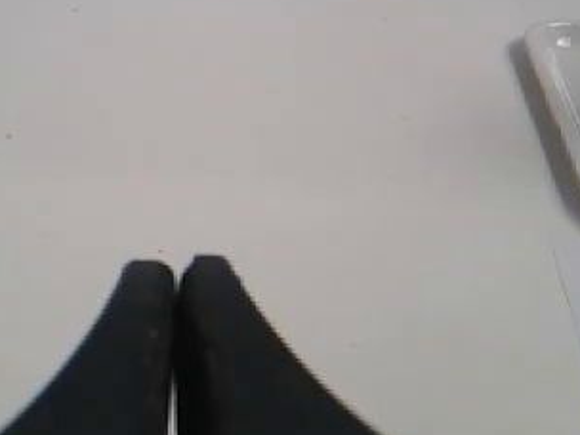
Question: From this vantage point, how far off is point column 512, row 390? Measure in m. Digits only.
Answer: 0.359

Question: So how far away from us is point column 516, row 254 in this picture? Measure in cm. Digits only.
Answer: 41.4

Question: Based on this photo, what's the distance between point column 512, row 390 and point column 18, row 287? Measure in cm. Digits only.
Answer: 18.8

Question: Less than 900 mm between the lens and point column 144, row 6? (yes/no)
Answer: Yes.

